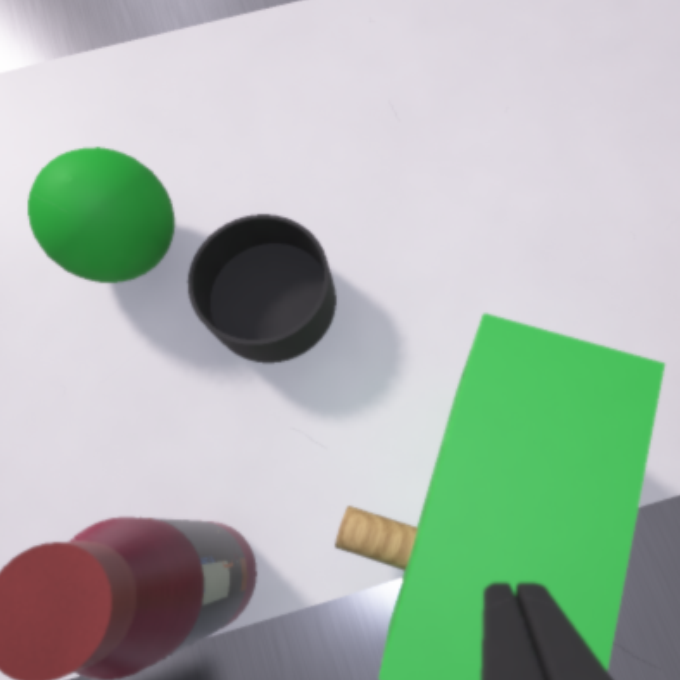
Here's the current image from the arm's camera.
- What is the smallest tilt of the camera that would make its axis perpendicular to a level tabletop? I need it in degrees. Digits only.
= 19
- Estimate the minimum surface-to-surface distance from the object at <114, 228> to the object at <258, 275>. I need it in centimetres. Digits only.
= 1.6
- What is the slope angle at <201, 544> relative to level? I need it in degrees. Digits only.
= 90
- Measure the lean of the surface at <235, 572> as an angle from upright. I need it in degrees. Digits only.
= 0
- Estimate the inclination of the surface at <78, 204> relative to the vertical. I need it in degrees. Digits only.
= 68
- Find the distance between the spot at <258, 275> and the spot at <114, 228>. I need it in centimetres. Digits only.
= 6.3
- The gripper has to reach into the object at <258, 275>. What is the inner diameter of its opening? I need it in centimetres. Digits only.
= 5.5
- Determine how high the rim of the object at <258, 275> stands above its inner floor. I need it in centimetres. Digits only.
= 2.3
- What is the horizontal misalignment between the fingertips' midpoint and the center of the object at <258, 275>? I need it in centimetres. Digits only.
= 14.2
